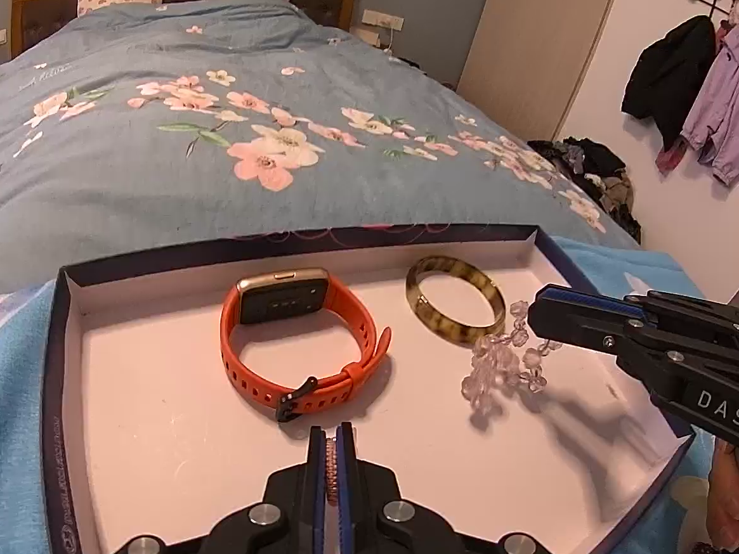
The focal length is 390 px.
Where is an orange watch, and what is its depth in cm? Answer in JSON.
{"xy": [278, 295], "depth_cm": 16.9}
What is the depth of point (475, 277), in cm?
22.9
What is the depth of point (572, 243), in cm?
29.3
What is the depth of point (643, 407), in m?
0.186
